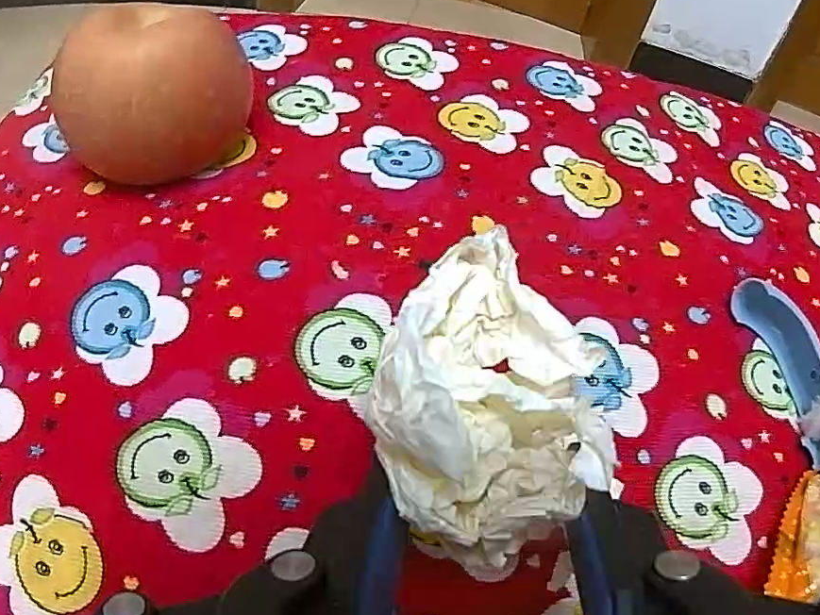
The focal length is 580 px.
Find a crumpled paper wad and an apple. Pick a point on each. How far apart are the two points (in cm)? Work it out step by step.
Crumpled paper wad: at (492, 411), depth ≈ 9.7 cm
Apple: at (152, 95), depth ≈ 15.2 cm
Offset across the image ≈ 13.7 cm
Depth offset = 15.2 - 9.7 = 5.5 cm
Total distance = √(offset across the image² + depth offset²) = √(13.7² + 5.5²) = 14.8 cm
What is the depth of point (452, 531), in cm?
9.3
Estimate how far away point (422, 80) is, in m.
0.249
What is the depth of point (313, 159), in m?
0.203
